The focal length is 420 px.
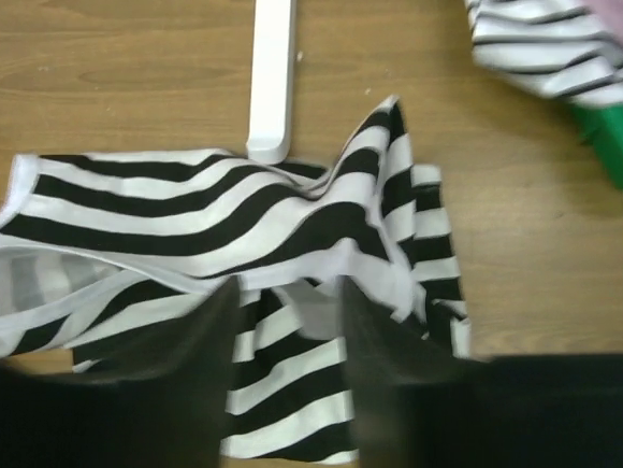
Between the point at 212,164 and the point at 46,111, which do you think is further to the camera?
the point at 46,111

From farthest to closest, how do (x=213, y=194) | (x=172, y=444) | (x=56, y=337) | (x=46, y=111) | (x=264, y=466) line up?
1. (x=46, y=111)
2. (x=264, y=466)
3. (x=56, y=337)
4. (x=213, y=194)
5. (x=172, y=444)

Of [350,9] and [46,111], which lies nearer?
[350,9]

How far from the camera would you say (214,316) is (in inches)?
4.10

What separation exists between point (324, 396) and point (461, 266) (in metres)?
0.138

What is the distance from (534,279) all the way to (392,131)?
0.516 ft

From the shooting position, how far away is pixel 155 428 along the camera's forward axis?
0.061 metres

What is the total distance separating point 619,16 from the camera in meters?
0.256

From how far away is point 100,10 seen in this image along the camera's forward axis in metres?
0.387

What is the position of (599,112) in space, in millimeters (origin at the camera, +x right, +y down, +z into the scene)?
(171, -72, 249)

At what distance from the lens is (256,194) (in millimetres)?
272

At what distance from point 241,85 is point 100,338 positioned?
0.236 metres

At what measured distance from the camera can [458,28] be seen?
12.72 inches

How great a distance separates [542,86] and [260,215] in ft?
0.605

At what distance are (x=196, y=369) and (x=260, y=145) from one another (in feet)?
0.850

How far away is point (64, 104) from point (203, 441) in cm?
40.3

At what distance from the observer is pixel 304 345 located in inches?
11.93

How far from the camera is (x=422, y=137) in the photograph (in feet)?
1.067

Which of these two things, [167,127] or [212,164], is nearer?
[212,164]

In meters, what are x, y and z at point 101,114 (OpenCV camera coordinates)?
(-0.193, -0.110, 0.382)

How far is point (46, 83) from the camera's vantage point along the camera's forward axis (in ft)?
1.297

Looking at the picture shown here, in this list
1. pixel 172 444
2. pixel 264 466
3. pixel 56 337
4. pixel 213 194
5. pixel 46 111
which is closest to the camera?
pixel 172 444

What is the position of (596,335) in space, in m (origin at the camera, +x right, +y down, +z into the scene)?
(0.201, 0.071, 0.296)
